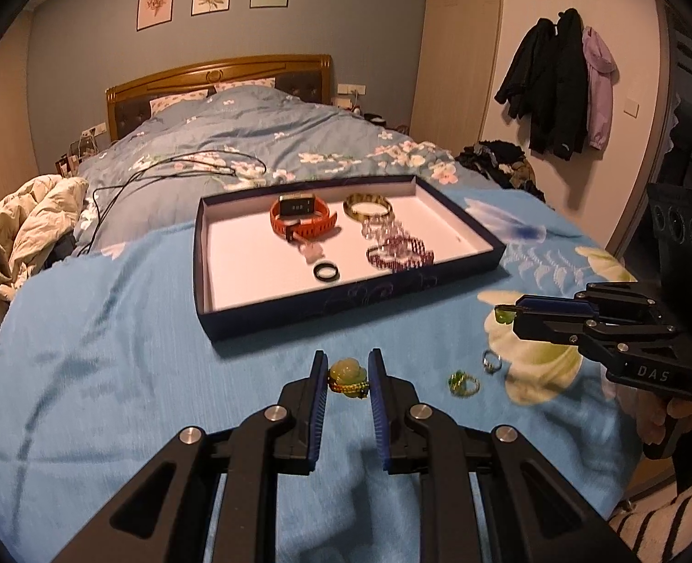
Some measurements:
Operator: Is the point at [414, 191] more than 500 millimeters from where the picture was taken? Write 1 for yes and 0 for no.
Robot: 0
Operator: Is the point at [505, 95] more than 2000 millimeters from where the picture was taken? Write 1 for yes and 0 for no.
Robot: 0
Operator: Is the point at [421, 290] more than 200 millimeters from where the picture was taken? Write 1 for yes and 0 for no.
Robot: 1
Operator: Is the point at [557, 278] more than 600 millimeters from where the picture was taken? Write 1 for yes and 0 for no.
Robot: 0
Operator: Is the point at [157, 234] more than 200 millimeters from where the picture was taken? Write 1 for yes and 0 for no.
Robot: 1
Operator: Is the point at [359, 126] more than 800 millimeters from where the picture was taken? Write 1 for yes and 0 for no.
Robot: 1
